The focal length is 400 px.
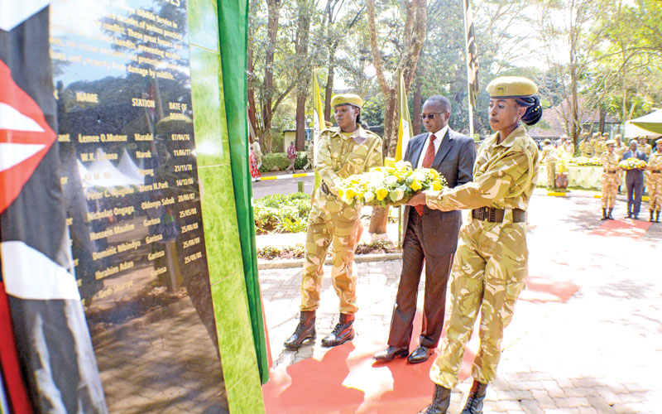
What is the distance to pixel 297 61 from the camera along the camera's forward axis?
20.4 metres

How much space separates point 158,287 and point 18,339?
1.42 feet

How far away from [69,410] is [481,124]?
3637 cm

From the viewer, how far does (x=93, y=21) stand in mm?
1168

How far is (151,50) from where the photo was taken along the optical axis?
1382 mm

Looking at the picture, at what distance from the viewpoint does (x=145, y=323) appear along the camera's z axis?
53.8 inches

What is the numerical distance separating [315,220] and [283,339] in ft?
4.09

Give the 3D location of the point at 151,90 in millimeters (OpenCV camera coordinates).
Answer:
(-624, -403, 1385)

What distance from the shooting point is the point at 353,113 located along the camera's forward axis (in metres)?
3.79

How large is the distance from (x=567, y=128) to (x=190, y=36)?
2591 cm

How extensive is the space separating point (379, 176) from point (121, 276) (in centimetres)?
210

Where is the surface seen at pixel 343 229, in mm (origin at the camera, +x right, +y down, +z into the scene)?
(119, 211, 3707)

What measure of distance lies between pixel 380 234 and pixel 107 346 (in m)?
7.12

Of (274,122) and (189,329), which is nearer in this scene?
(189,329)

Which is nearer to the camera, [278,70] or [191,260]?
[191,260]

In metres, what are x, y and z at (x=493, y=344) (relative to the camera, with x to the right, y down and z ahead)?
(1.10, 0.93, 2.70)

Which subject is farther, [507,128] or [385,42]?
[385,42]

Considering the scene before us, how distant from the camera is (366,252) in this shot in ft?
22.8

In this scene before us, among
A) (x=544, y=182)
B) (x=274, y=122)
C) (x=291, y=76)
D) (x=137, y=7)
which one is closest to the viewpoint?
(x=137, y=7)

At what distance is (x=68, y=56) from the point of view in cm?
110

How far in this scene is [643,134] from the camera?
18859 millimetres

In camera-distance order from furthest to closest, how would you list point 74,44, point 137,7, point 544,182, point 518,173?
point 544,182 → point 518,173 → point 137,7 → point 74,44

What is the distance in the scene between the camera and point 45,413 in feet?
3.62
